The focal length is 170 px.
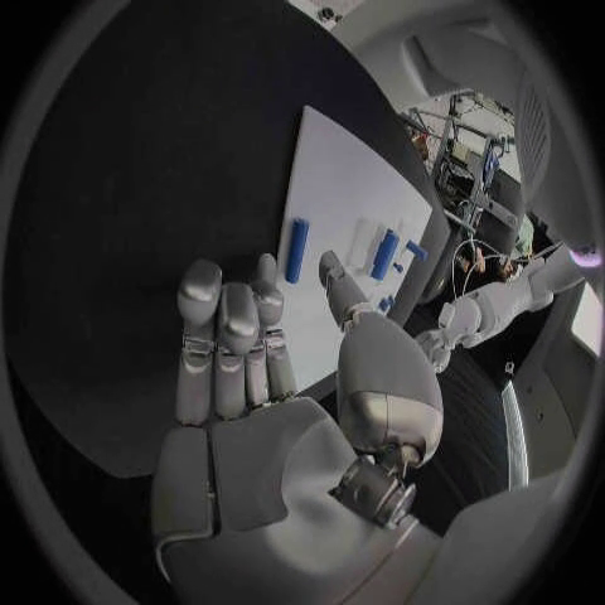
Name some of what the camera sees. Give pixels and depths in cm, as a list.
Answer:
- bar (298, 250): 15.2 cm

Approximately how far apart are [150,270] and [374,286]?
32.7 cm

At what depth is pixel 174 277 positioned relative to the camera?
0.384 ft

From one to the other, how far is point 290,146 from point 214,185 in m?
0.065

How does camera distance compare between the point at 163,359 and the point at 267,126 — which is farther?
the point at 163,359

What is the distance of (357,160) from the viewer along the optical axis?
0.148m

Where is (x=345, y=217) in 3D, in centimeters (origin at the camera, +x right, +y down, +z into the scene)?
(5.5, -7.7, 18.0)

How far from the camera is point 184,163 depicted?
0.274ft

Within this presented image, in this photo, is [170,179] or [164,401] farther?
[164,401]

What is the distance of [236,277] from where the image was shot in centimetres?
15.0

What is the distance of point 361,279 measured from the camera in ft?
0.834

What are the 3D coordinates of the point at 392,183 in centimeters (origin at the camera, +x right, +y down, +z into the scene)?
(13.1, -13.2, 19.2)

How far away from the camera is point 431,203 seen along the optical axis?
287 millimetres

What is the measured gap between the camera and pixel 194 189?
0.316ft

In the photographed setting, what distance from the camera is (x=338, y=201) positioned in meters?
0.163

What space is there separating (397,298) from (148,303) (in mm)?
517

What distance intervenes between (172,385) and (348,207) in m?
0.269

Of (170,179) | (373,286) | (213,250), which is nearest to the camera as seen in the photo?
(170,179)
